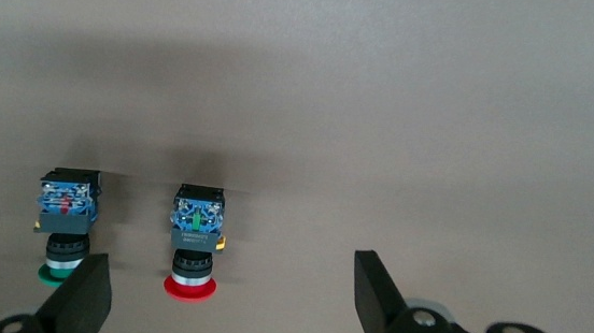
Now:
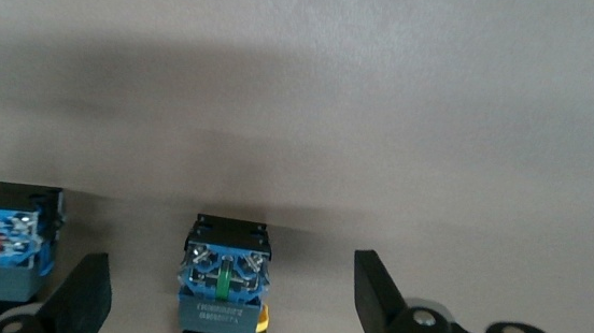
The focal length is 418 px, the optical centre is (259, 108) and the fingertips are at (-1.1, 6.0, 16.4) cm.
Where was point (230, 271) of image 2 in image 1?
[200, 214]
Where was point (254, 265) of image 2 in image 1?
[214, 210]
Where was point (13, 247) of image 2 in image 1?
[77, 203]
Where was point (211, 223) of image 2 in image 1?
[189, 188]
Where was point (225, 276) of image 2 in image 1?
[197, 217]
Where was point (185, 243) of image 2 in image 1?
[174, 198]
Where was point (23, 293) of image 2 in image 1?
[83, 230]
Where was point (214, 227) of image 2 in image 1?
[190, 190]
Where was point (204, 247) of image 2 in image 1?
[185, 200]
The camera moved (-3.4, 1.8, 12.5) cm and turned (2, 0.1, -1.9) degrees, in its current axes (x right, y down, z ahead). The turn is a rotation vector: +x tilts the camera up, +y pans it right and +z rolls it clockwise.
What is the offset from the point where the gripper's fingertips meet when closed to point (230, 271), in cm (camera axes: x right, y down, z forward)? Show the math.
Match in image 1: (200, 214)
Lens distortion: small
With the camera's turn undone = (200, 214) rotated by (-2, -0.1, 1.9) degrees = (195, 228)
Parallax in y = 228 − 271 = -43 px
Pixels from centre = 228 − 108 = 120 px
Depth = (focal length × move down − pixels from centre × move ahead) ÷ parallax = (418 × 1.8 − 120 × 12.5) ÷ (-43) = (752.4 − 1500) ÷ (-43) = -747.6 ÷ (-43) = 17.4 cm
Right of the camera = (x − centre x) × depth ÷ focal length = (230 − 259) × 17.4 ÷ 418 = -1.2 cm
Down from the camera = (y − centre y) × depth ÷ focal length = (271 − 108) × 17.4 ÷ 418 = 6.8 cm
Offset = (right, down, depth) − fingertips = (-1.2, 6.8, 17.4) − (-1.1, 6.0, 16.4) = (-0.1, 0.8, 1.0) cm
Is that point where the fingertips would close? maybe
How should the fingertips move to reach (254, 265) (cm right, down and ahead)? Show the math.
Match in image 1: (214, 210)
Lens distortion: small
With the camera's turn undone = (214, 210) rotated by (-2, -0.1, 1.9) degrees = (209, 224)
Parallax in x = 209 − 254 = -45 px
Pixels from centre = 209 − 259 = -50 px
Depth = (focal length × move right − pixels from centre × move ahead) ÷ parallax = (418 × (-3.4) − (-50) × 12.5) ÷ (-45) = (-1421.2 − (-625)) ÷ (-45) = -796.2 ÷ (-45) = 17.7 cm
Right of the camera = (x − centre x) × depth ÷ focal length = (254 − 259) × 17.7 ÷ 418 = -0.2 cm
Down from the camera = (y − centre y) × depth ÷ focal length = (265 − 108) × 17.7 ÷ 418 = 6.6 cm
Offset = (right, down, depth) − fingertips = (-0.2, 6.6, 17.7) − (-1.1, 6.0, 16.4) = (0.9, 0.6, 1.3) cm
Is that point where the fingertips would close? maybe
